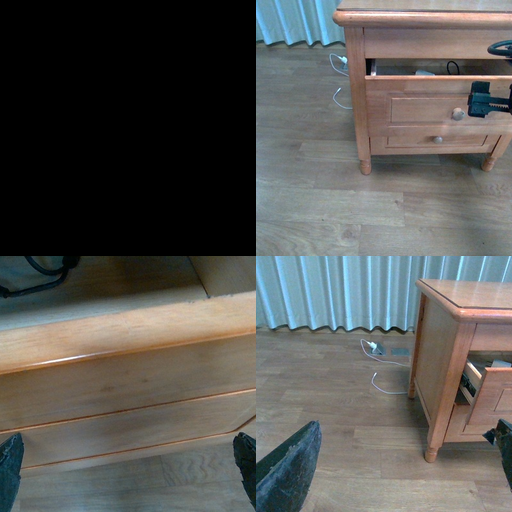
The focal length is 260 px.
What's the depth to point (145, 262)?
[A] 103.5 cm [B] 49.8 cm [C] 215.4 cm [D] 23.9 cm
D
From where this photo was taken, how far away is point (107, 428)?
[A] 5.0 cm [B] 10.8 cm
B
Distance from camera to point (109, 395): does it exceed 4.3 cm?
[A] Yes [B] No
A
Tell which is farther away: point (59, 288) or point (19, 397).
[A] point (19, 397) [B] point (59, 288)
B
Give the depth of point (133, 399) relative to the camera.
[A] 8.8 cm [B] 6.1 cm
A
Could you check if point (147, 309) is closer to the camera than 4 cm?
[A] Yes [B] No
B
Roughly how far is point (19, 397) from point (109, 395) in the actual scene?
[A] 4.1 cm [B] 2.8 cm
B
